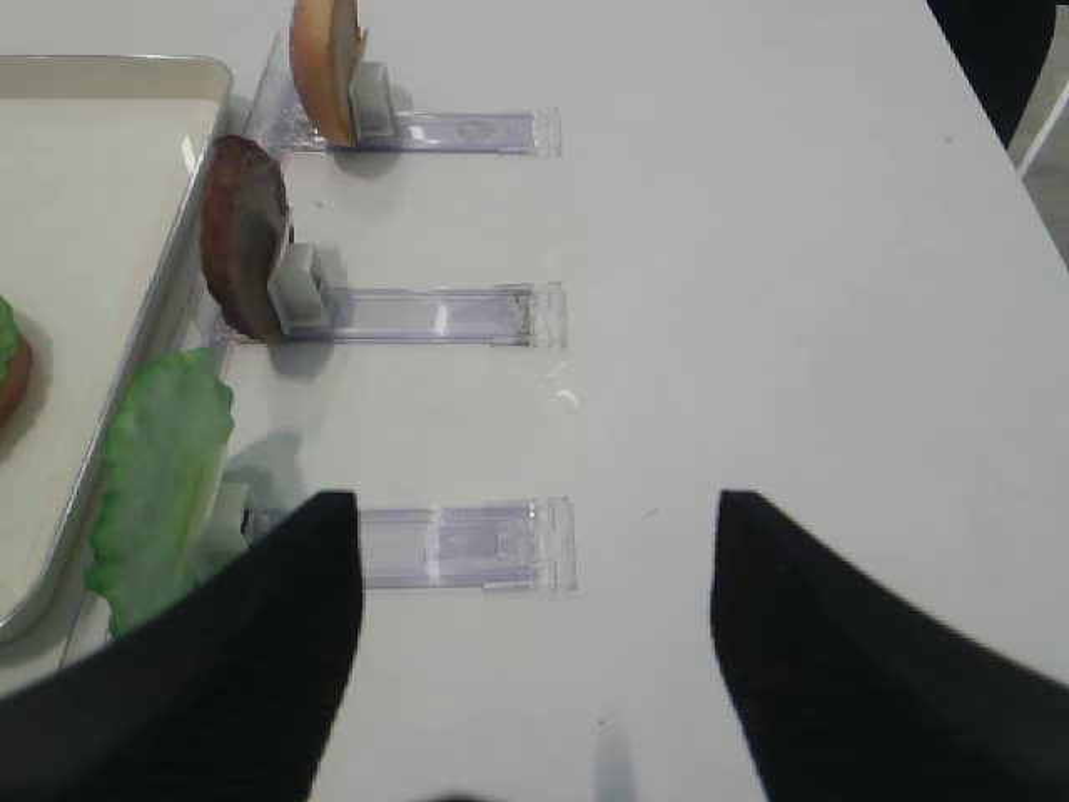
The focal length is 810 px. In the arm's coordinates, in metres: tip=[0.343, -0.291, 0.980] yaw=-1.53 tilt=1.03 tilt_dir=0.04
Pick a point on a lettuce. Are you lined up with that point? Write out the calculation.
Lettuce: at (159, 477)
Spot straight below the gripper: below the image
Gap right in the image ≈ -0.124 m
Gap up in the image ≈ 0.083 m
Image right, in the arm's axes = (cos(yaw), sin(yaw)) = (cos(-1.53), sin(-1.53)) = (0.041, -0.999)
Image up, in the arm's axes = (-sin(yaw), cos(yaw)) = (0.999, 0.041)
Move = gap right · image right + gap up · image up = -0.124 · (0.041, -0.999) + 0.083 · (0.999, 0.041) = (0.078, 0.127) m
Target = tip + move = (0.343, -0.291) + (0.078, 0.127) = (0.421, -0.164) m
Length of the move = √(0.078² + 0.127²) = 0.149 m
Lined up (within 0.02 m)? 0.149 ≥ 0.02, so no
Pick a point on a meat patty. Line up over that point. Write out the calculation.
Meat patty: at (244, 234)
Spot straight below the gripper: below the image
Gap right in the image ≈ -0.122 m
Gap up in the image ≈ 0.201 m
Image right, in the arm's axes = (cos(yaw), sin(yaw)) = (cos(-1.53), sin(-1.53)) = (0.041, -0.999)
Image up, in the arm's axes = (-sin(yaw), cos(yaw)) = (0.999, 0.041)
Move = gap right · image right + gap up · image up = -0.122 · (0.041, -0.999) + 0.201 · (0.999, 0.041) = (0.196, 0.130) m
Target = tip + move = (0.343, -0.291) + (0.196, 0.130) = (0.539, -0.161) m
Length of the move = √(0.196² + 0.130²) = 0.235 m
Already lined up (within 0.02 m)? 0.235 ≥ 0.02, so no
